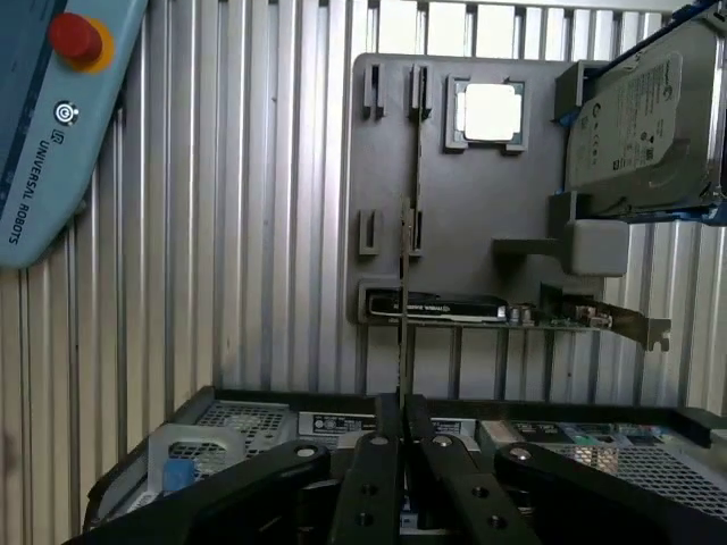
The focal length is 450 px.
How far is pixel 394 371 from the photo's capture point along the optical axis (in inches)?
14.82

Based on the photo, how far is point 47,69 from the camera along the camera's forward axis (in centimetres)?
31.2

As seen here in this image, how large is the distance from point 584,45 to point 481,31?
8.6 cm

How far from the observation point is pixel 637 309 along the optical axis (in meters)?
0.377

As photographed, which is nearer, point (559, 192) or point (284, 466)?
point (284, 466)

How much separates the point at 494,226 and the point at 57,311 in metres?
0.365

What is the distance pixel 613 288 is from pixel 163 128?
0.396 metres

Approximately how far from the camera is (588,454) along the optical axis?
0.308 metres

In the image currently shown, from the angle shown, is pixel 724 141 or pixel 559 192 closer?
pixel 724 141

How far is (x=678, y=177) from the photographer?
23.5 cm

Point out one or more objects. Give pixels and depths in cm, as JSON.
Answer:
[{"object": "gray tray", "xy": [454, 187], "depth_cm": 35.8}]

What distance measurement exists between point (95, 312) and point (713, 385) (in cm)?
52.6

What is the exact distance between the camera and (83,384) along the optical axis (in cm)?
36.7

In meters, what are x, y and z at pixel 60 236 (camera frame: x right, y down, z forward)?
(-0.246, -0.034, 0.361)

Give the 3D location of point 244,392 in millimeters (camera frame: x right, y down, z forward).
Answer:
(-97, 94, 368)

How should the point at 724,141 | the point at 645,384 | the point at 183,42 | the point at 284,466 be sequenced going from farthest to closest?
the point at 645,384 → the point at 183,42 → the point at 724,141 → the point at 284,466

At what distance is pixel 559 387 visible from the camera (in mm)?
379

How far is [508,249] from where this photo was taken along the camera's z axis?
1.078 ft
